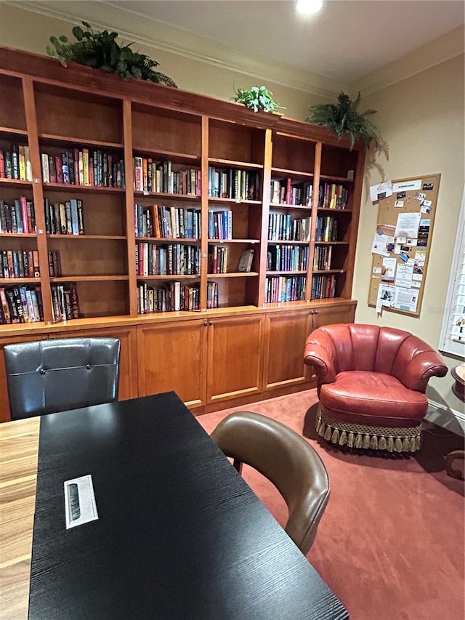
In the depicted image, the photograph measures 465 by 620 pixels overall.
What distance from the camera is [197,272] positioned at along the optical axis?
8.85ft

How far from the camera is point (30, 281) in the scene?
84.8 inches

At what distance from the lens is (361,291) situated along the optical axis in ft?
11.0

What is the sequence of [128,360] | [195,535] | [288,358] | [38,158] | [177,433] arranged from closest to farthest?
1. [195,535]
2. [177,433]
3. [38,158]
4. [128,360]
5. [288,358]

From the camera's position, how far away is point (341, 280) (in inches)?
139

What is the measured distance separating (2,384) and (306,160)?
310 centimetres

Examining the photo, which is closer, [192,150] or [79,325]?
[79,325]

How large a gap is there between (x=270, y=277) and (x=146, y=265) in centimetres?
115

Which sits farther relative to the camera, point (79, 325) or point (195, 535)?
point (79, 325)

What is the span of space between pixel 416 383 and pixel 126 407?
76.8 inches

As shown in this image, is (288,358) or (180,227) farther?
(288,358)

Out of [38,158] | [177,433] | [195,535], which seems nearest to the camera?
[195,535]

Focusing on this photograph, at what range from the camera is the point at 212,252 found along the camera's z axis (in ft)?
9.13

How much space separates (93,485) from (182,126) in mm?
2569

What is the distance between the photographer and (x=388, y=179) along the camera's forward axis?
9.93 feet

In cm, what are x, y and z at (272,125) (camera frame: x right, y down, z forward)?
(33, -151, 269)

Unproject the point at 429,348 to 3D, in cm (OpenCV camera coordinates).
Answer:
(145, 28, 241)

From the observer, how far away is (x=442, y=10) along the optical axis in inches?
86.1

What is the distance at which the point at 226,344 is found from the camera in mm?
2787

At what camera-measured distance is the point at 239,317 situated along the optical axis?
110 inches

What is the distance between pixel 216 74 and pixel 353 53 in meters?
1.14

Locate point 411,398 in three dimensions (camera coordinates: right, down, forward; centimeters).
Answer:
(119, 59, 219)

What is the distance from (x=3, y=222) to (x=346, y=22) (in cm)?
270
